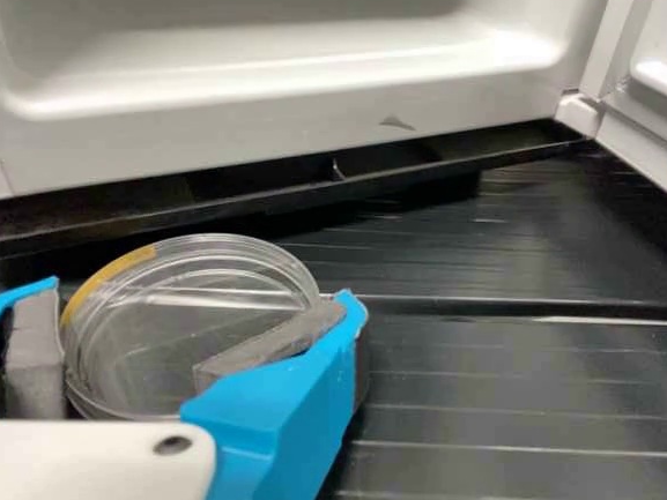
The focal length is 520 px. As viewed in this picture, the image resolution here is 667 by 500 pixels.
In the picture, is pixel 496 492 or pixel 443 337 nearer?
pixel 496 492

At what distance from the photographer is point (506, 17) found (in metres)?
0.31

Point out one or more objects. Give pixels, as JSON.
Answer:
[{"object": "petri dish", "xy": [175, 352]}]

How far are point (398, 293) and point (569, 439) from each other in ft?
0.30

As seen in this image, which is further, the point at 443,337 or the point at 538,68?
the point at 538,68

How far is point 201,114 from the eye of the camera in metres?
0.24

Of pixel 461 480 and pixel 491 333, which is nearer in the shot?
pixel 461 480

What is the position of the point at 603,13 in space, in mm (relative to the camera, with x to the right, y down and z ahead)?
(137, -120, 264)

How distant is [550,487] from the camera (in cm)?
16.7

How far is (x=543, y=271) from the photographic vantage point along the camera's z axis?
0.26m

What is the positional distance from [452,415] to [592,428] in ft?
0.16

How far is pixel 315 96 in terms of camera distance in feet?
0.83

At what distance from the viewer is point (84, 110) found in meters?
0.22

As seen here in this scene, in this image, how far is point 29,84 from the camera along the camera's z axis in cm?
21.9

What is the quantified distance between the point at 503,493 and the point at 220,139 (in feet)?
0.62

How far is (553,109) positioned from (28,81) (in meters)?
0.27

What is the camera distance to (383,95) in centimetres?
26.5

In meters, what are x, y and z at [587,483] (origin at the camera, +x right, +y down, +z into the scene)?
(0.084, 0.077, 0.169)
